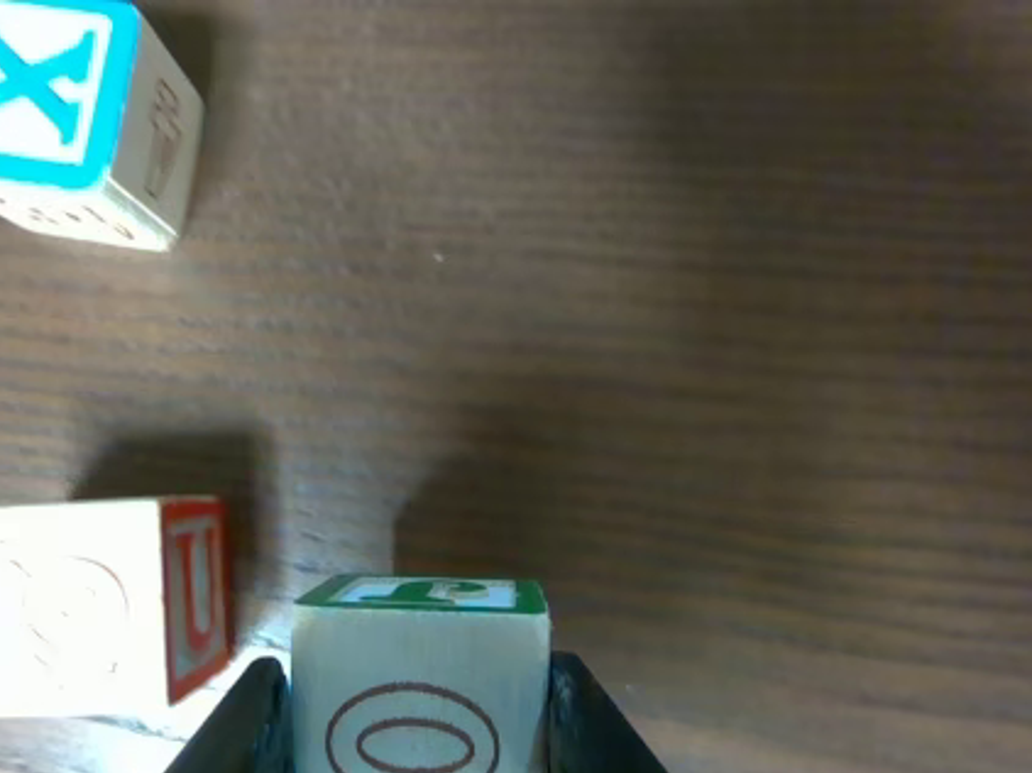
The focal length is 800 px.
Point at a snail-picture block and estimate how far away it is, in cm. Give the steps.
Location: (419, 649)
Endpoints: (295, 724), (545, 730)
Size in the image = √((545 - 295)² + (730 - 724)²) = 250 px
Real size ≈ 2.8 cm
Distance = focal length · real size / size in the image = 800 · 2.8 / 250 = 9.0 cm
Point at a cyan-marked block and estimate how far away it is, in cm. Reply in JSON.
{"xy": [59, 121], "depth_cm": 11.4}
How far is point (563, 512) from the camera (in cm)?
13.5
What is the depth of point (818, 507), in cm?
13.1
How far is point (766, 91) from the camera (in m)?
0.135
